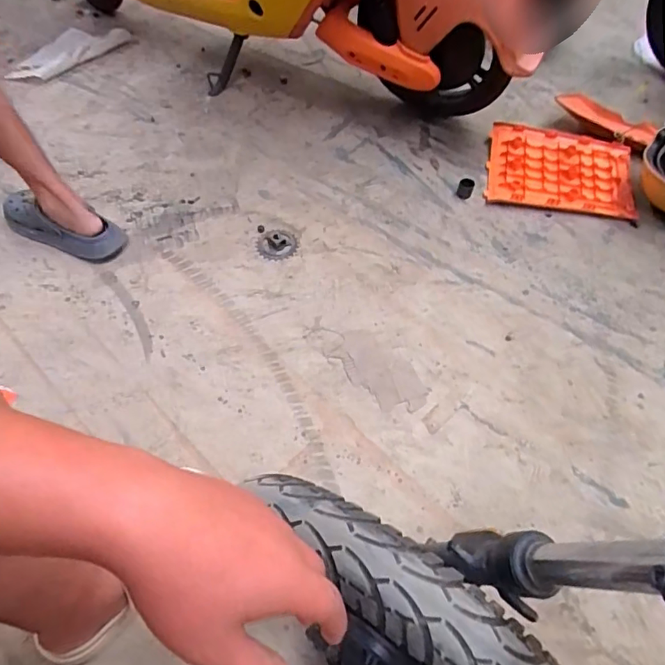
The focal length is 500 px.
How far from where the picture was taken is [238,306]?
950mm

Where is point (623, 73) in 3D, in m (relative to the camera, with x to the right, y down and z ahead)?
(0.834, -0.742, 1.424)

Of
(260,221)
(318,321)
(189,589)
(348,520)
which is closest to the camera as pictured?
(189,589)

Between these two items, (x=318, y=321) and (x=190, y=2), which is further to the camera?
(x=190, y=2)

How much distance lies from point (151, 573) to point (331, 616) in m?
0.116

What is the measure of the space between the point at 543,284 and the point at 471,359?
241 mm

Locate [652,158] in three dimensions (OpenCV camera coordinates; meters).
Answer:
(0.685, -0.372, 1.065)

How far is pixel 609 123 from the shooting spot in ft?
4.155

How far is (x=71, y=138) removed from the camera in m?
1.175

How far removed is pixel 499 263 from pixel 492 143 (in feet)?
1.204

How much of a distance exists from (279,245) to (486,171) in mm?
534

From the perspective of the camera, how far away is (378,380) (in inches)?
33.94

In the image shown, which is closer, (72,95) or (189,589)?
(189,589)

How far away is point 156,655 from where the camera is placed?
0.628 metres

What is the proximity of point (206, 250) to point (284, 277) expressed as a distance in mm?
177

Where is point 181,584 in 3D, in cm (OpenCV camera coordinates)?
(-6.9, 11.5, 22.8)

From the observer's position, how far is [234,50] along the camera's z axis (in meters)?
1.400

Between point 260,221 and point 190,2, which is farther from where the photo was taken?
point 190,2

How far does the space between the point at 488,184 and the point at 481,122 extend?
0.249 m

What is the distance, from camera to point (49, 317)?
0.908 m

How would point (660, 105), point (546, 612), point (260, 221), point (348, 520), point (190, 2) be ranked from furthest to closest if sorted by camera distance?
1. point (660, 105)
2. point (190, 2)
3. point (260, 221)
4. point (546, 612)
5. point (348, 520)

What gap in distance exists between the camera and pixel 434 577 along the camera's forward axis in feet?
1.105

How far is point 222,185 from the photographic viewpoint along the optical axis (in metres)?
1.120
